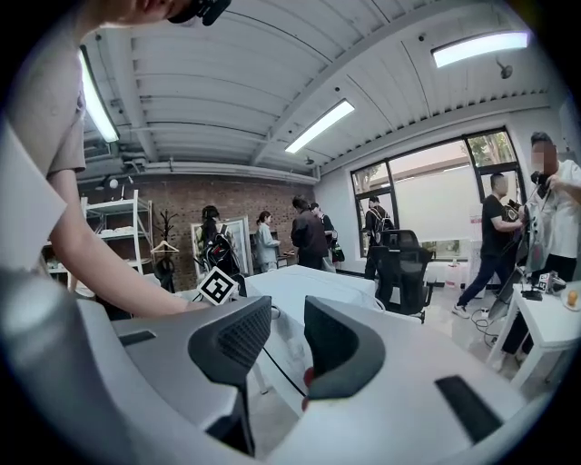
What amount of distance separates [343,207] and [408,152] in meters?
1.987

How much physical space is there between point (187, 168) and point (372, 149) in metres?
3.672

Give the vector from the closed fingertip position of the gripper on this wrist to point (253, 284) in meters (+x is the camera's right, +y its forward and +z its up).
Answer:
(-0.146, 0.424, -0.170)

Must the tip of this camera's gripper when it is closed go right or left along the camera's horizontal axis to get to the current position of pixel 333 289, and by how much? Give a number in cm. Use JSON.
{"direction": "right", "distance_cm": 14.2}

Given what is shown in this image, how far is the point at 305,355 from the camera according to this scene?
27.2 centimetres

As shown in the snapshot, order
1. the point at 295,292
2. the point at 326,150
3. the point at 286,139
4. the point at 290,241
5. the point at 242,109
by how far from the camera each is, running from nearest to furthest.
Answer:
1. the point at 295,292
2. the point at 242,109
3. the point at 286,139
4. the point at 326,150
5. the point at 290,241

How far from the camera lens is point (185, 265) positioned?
2183 mm

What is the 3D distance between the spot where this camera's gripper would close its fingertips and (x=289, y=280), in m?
0.454

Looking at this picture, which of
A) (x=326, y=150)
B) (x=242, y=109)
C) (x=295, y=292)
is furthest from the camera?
(x=326, y=150)

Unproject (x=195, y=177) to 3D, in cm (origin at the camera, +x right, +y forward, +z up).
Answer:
(-193.1, 234.9, 106.6)

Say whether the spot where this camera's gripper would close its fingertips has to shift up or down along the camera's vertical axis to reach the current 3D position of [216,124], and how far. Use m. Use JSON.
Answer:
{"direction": "up", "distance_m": 1.673}

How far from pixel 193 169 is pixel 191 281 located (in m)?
2.104

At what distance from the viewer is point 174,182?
211.8 centimetres

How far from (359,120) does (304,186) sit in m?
2.319

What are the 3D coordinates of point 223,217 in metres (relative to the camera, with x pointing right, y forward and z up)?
(-1.389, 2.657, 0.263)

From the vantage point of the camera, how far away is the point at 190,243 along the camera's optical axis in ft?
7.419

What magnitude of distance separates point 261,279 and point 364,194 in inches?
132.55

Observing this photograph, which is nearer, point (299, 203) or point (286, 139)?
point (299, 203)

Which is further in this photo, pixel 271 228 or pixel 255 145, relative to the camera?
pixel 271 228

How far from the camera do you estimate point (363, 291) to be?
0.362 m

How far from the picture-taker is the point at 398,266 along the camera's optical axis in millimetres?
1018

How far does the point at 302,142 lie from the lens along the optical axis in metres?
1.881

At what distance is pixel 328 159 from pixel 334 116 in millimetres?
1978

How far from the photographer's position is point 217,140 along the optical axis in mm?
2019

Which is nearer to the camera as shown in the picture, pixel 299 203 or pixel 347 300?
pixel 347 300

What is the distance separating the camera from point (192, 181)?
2320 millimetres

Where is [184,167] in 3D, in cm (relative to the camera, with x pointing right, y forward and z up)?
(-188.9, 195.2, 111.4)
